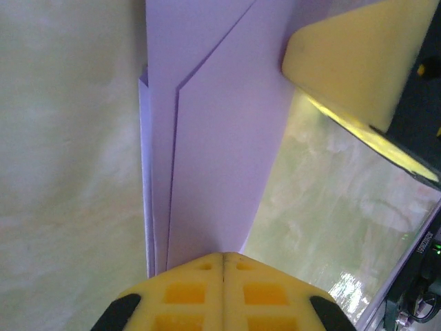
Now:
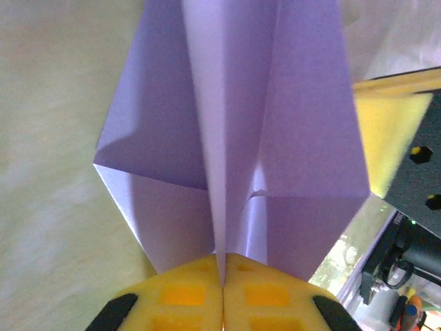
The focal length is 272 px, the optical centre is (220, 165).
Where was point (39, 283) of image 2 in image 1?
[112, 194]
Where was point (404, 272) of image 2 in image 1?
[431, 306]
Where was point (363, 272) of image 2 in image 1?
[387, 300]
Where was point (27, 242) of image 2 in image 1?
[111, 152]
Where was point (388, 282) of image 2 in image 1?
[415, 314]
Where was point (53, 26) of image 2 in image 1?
out of view
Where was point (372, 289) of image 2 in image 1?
[397, 321]
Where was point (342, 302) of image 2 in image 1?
[365, 330]
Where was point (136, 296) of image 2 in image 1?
on the gripper
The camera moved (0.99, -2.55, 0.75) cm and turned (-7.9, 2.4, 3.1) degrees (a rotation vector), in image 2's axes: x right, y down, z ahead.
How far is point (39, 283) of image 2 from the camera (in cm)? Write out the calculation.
In image 1: (112, 194)
Lens distortion: small
Without the rotation = (112, 194) rotated by (7.9, -2.4, -3.1) degrees = (100, 163)
Disparity in y = 163 - 283 = -120 px
Pixels from centre = 163 - 165 = -2 px
Depth = (focal length * move down - pixels from centre * move ahead) / disparity = (272 * (-2.55) - (-2) * 0.75) / (-120) = (-693.6 - (-1.5)) / (-120) = -692.1 / (-120) = 5.8 cm
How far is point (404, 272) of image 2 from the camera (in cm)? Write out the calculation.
In image 1: (431, 306)
Lens distortion: small
Without the rotation = (431, 306) rotated by (7.9, -2.4, -3.1) degrees = (408, 248)
Disparity in y = 248 - 272 = -24 px
Pixels from centre = 248 - 165 = 83 px
Depth = (focal length * move down - pixels from centre * move ahead) / disparity = (272 * (-2.55) - 83 * 0.75) / (-24) = (-693.6 - 62.25) / (-24) = -755.85 / (-24) = 31.5 cm
